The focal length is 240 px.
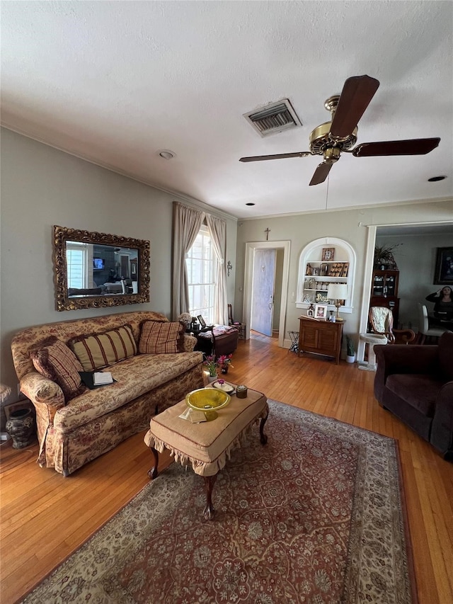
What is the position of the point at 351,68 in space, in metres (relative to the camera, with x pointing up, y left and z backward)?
(1.38, -0.74, -1.41)

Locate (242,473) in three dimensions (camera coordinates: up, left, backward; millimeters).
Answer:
(-1308, -122, -1817)

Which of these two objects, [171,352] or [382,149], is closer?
[382,149]

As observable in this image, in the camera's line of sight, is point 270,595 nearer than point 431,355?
Yes

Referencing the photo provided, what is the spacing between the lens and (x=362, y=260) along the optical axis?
4.21m

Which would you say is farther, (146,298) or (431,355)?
(146,298)

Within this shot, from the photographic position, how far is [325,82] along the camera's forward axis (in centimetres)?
151

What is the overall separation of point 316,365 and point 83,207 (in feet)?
13.5

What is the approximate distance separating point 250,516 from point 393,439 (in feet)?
5.31

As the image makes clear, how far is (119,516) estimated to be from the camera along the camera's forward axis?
1.49 m

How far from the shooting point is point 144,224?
133 inches

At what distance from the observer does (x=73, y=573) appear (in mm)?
1199

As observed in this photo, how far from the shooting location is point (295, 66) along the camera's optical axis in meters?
1.40

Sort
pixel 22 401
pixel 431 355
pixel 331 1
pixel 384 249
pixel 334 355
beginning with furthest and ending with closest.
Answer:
pixel 384 249 → pixel 334 355 → pixel 431 355 → pixel 22 401 → pixel 331 1

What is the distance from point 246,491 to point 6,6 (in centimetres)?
302

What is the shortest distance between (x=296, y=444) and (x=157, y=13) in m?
3.02

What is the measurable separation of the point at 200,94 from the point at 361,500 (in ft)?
9.87

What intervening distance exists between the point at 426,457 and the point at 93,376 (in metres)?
3.05

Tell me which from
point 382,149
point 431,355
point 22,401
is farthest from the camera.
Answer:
point 431,355

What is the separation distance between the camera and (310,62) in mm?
1376

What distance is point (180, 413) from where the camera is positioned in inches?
69.6

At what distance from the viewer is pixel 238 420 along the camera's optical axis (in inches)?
68.0

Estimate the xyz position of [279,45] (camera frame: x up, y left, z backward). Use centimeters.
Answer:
(138, -29, -128)
